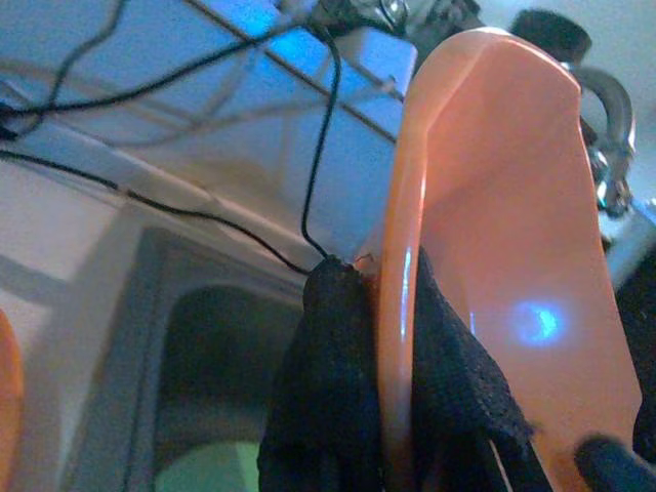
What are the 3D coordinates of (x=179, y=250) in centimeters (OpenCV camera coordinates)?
(-14.2, 0.1, 39.3)

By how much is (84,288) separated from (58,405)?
0.100 meters

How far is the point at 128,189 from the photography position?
1.368ft

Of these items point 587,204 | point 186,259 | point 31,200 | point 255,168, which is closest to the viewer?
point 587,204

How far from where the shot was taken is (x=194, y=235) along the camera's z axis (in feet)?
1.423

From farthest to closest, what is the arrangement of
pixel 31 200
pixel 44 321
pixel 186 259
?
1. pixel 186 259
2. pixel 31 200
3. pixel 44 321

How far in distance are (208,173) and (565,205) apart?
1.207 ft

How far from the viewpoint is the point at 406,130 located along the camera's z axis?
0.071 metres

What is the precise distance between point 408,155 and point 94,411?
20.8cm

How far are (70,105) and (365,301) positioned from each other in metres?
0.369

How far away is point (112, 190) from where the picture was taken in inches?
15.96

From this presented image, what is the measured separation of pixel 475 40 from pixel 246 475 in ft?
1.281

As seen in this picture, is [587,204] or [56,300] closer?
[587,204]

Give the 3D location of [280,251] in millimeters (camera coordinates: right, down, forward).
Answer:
(-60, 2, 503)

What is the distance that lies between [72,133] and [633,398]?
0.465 metres

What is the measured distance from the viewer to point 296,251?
0.510 m

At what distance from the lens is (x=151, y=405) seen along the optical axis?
22.7 centimetres

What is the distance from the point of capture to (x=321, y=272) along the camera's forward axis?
82 mm

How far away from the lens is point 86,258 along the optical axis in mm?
304

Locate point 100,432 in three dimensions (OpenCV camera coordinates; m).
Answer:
(-0.107, 0.085, 0.195)

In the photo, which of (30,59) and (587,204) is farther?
(30,59)

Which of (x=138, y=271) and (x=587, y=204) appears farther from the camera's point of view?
(x=138, y=271)

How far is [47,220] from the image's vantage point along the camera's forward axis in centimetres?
31.5
